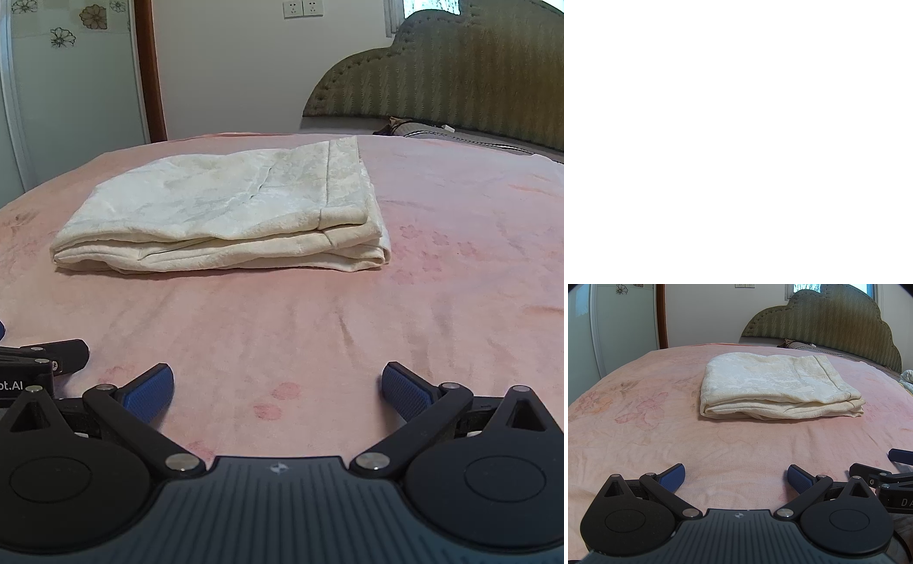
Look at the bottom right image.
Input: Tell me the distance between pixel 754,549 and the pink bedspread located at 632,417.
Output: About 24 centimeters
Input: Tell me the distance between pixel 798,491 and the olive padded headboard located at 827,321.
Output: About 160 centimeters
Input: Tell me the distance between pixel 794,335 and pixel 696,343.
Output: About 89 centimeters
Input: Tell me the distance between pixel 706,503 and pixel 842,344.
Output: About 173 centimeters
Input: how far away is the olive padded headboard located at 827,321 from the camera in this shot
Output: About 107 centimeters
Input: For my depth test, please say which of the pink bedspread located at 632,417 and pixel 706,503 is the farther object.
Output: The pink bedspread located at 632,417
